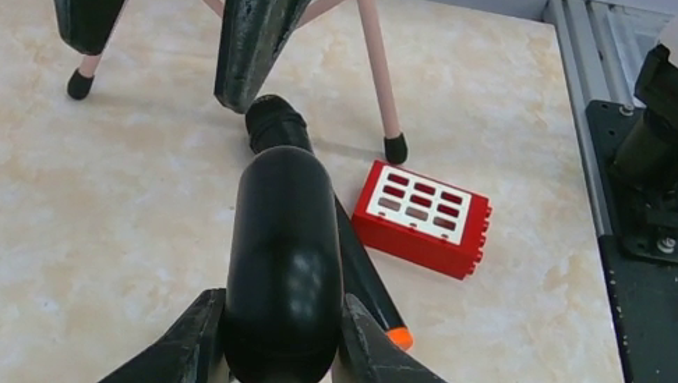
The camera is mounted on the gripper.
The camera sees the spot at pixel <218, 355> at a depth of four inches.
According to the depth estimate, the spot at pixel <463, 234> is eighteen inches from the camera.
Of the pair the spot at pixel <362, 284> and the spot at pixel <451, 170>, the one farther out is the spot at pixel <451, 170>.
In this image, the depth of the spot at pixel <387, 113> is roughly twenty-one inches.
